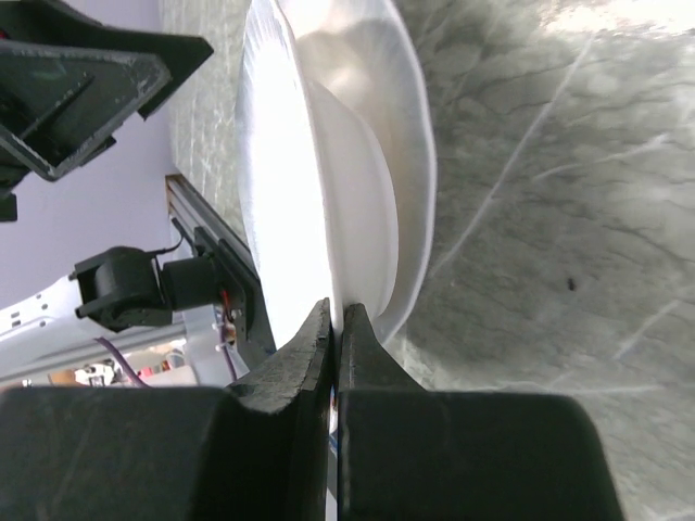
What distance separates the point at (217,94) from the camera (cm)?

45.7 cm

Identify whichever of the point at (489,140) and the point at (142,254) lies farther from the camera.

the point at (142,254)

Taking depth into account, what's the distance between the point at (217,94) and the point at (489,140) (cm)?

36.9 cm

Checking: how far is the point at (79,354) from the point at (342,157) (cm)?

70.5 cm

